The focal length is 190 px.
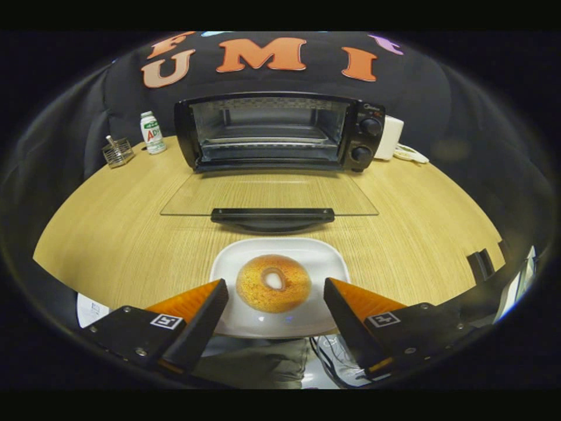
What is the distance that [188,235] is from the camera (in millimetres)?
260

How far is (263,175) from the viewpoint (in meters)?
0.39

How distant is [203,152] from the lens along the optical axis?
35.9 cm

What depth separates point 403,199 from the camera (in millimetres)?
346

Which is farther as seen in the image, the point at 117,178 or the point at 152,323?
the point at 117,178

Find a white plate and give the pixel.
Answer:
(248, 257)

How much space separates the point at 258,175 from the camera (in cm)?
38.8

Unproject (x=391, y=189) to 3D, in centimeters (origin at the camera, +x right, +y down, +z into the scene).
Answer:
(24.8, -5.7, 37.1)

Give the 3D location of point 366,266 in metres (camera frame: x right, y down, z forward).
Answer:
(0.116, 0.085, 0.227)

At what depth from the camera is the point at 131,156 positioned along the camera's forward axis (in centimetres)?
55.0

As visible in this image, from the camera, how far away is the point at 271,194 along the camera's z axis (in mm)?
340

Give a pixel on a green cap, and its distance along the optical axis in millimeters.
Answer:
(146, 114), 439 millimeters

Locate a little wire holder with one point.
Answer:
(117, 152)

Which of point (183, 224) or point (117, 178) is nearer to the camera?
point (183, 224)

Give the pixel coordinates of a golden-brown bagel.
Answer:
(274,283)

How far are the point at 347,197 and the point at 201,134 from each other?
32.0cm

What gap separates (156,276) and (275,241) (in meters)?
0.17

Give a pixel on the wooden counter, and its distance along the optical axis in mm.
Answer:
(119, 234), 254 mm

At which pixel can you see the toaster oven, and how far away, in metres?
[280, 132], 0.420 metres

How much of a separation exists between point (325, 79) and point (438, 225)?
34.04 inches

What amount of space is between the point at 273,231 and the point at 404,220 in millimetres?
240

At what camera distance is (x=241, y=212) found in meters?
0.23

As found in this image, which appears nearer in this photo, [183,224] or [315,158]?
[183,224]
